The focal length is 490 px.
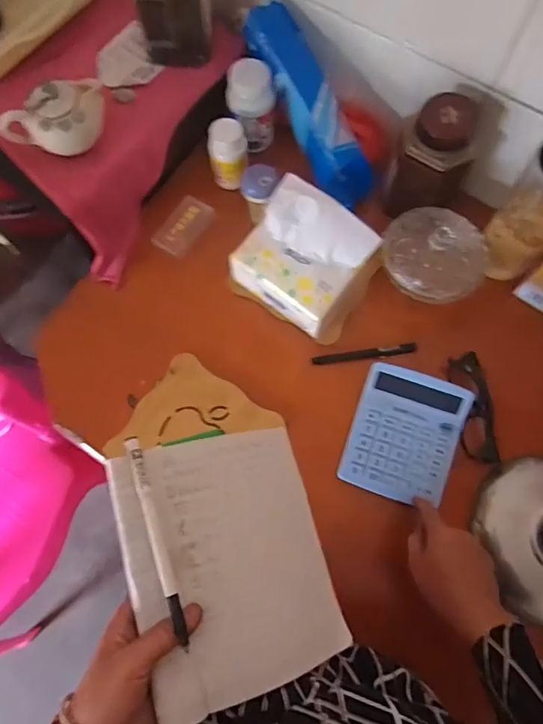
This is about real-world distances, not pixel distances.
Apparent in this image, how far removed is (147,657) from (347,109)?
0.67 metres

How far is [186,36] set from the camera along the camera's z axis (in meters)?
0.61

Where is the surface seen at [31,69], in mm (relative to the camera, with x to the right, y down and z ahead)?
(-333, -406, 682)

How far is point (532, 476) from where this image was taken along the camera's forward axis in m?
0.59

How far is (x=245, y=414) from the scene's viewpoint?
0.60 meters

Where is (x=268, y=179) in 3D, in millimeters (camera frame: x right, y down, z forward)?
(-4, -229, 614)

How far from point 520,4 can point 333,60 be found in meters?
0.23

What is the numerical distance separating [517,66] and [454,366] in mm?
335

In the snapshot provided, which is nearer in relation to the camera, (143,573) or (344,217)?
(143,573)

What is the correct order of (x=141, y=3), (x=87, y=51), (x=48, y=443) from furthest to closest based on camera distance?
(x=48, y=443), (x=87, y=51), (x=141, y=3)

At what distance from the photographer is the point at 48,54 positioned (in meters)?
0.68

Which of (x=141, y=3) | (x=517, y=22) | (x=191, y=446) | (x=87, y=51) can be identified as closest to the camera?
(x=191, y=446)

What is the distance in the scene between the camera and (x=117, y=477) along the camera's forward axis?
38.7cm

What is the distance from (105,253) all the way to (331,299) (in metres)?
0.31

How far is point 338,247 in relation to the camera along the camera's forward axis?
56.0 cm

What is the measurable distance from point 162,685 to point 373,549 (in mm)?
341

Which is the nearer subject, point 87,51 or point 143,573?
point 143,573

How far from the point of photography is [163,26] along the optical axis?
0.61 m

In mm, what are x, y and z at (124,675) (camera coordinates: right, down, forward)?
(-99, 211, 331)

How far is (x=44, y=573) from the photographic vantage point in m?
0.95

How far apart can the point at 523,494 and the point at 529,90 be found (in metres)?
0.45

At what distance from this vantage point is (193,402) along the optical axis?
0.61 metres

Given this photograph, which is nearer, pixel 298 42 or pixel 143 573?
pixel 143 573
